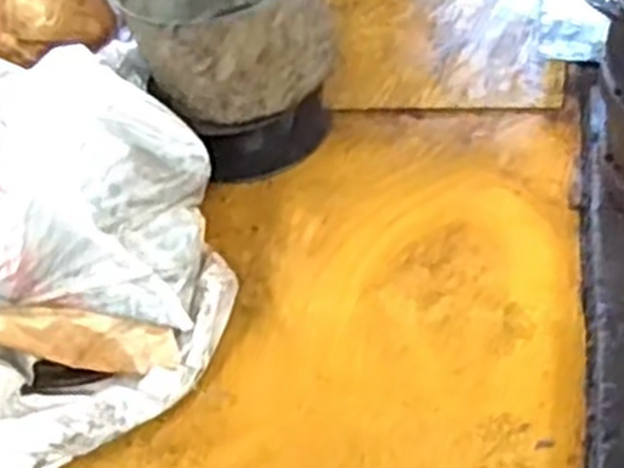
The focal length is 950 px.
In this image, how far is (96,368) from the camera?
3.944ft

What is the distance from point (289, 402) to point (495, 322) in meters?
0.279

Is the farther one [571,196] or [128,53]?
[128,53]

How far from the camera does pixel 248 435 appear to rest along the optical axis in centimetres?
113.5

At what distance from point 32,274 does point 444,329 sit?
501mm

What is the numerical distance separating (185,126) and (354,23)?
425 mm

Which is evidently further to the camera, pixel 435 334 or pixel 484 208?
pixel 484 208

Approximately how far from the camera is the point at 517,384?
1119 millimetres

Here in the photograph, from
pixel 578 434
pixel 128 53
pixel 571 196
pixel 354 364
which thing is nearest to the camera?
pixel 578 434

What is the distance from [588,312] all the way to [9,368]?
704 mm

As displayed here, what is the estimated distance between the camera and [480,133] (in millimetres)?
1430

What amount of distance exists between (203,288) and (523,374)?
1.384 feet

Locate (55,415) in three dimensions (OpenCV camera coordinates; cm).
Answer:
(-29.3, 21.1, 113.4)

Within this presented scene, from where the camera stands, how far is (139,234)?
123.0 cm

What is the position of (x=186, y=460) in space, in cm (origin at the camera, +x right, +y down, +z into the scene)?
(-14.4, 26.5, 112.9)

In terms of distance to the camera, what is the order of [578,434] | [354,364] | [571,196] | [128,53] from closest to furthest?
[578,434] → [354,364] → [571,196] → [128,53]

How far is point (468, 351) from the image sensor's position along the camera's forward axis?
1.167 meters

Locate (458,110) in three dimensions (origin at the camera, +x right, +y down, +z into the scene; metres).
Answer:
(0.231, -0.192, 1.473)

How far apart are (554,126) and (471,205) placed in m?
0.197

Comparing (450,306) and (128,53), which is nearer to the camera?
(450,306)

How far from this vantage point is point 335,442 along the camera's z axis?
1103 millimetres

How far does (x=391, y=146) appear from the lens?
1.444m

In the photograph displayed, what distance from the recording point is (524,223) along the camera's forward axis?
4.229 feet
